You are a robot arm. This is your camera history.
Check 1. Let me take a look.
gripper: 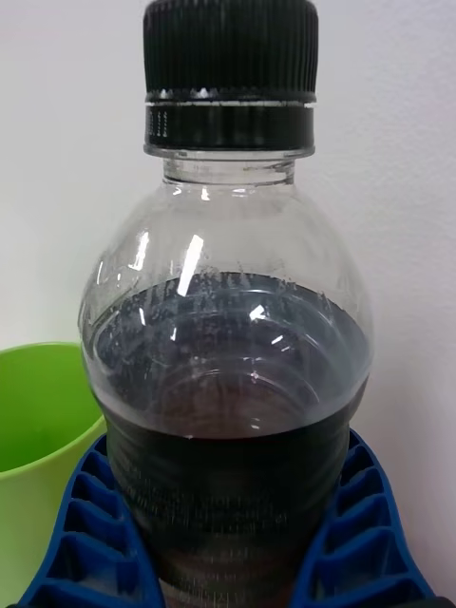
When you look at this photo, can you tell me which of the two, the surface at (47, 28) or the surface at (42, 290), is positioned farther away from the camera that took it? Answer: The surface at (42, 290)
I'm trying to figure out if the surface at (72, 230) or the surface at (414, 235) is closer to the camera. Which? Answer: The surface at (414, 235)
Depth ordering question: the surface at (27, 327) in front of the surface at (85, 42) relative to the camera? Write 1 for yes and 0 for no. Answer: 0
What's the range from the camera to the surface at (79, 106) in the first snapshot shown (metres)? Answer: 0.266 meters
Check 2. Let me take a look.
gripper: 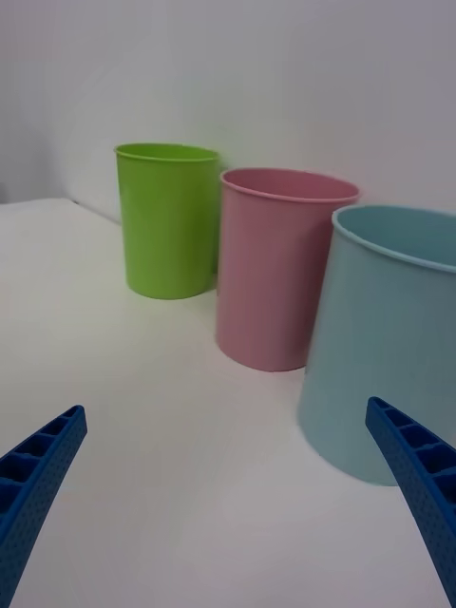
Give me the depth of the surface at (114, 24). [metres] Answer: 0.698 meters
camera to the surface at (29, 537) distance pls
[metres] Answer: 0.095 meters
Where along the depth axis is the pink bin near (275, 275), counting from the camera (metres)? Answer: 0.406 meters
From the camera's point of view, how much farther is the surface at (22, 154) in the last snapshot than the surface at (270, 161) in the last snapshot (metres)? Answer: 0.644 meters
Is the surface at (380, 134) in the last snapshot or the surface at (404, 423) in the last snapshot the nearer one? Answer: The surface at (404, 423) in the last snapshot
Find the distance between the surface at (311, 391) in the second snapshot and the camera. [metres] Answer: 0.368 meters
